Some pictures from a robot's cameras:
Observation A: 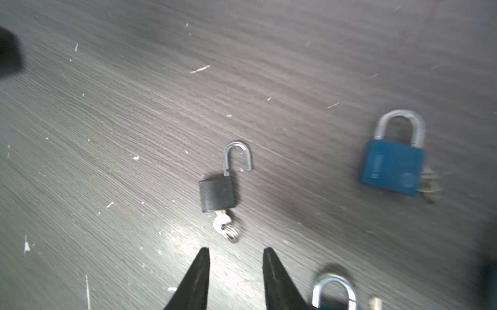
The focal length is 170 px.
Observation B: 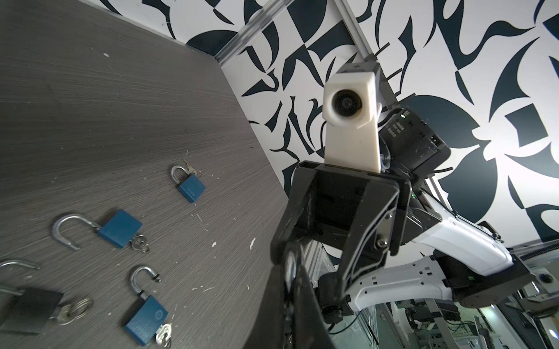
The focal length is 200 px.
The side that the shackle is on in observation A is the right.
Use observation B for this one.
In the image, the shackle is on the left.
